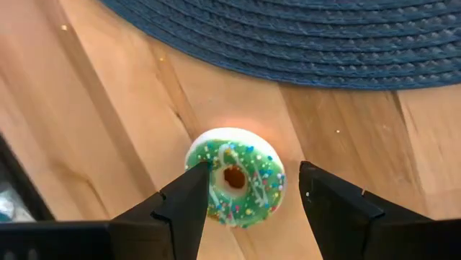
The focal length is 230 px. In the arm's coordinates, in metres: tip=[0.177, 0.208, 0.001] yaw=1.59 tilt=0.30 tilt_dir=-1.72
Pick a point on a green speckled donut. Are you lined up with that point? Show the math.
Green speckled donut: pixel (237, 176)
Where the gripper would land: (257, 170)
Error right in the picture ≈ -0.008 m
Error up in the picture ≈ -0.002 m
Picture right, in the arm's axes = (cos(yaw), sin(yaw)) = (cos(1.59), sin(1.59)) = (-0.019, 1.000)
Picture up, in the arm's axes = (-sin(yaw), cos(yaw)) = (-1.000, -0.019)
Move = error right × picture right + error up × picture up = -0.008 × (-0.019, 1.000) + (-0.002) × (-1.000, -0.019) = (0.002, -0.008) m
New position = tip + move = (0.177, 0.208) + (0.002, -0.008) = (0.179, 0.200) m
Distance to move = √(0.002² + (-0.008)²) = 0.008 m
Lined up (within 0.02 m)? 0.008 < 0.02, so yes
